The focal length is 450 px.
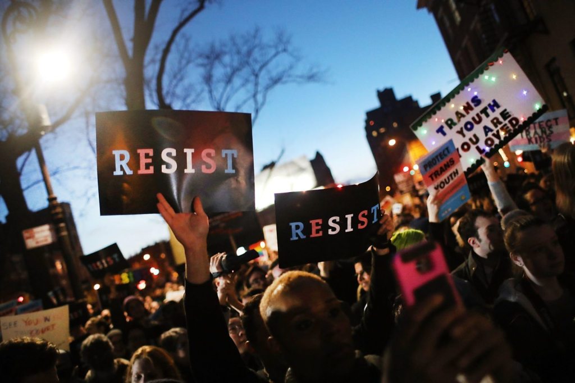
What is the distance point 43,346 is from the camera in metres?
3.30

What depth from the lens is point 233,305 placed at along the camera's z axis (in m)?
3.88

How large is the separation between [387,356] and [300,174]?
81.8 feet

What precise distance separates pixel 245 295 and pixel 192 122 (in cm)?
205

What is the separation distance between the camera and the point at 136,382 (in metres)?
3.99

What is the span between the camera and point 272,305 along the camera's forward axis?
229 centimetres

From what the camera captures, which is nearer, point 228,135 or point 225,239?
point 228,135

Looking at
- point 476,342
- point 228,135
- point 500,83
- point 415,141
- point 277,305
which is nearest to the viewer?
point 476,342

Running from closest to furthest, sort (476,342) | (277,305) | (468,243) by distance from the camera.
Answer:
(476,342)
(277,305)
(468,243)

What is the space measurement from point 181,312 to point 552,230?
5515 mm

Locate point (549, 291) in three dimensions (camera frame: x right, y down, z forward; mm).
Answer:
(1713, 652, 2914)

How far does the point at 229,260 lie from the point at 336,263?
2770mm

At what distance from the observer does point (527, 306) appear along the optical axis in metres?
2.71

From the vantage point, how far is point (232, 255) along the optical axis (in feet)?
11.1

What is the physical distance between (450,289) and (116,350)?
661 cm

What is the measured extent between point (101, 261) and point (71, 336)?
1.60 m

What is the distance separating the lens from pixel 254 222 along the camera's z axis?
419 inches

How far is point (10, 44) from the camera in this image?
11.3m

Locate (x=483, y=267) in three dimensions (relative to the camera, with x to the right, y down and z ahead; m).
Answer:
(1.84, 0.71, 4.19)

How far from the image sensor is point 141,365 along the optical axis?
401 cm

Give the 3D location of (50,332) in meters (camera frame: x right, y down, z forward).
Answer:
(-3.39, 2.01, 6.36)

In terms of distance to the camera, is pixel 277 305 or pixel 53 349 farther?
pixel 53 349

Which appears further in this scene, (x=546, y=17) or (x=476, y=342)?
(x=546, y=17)
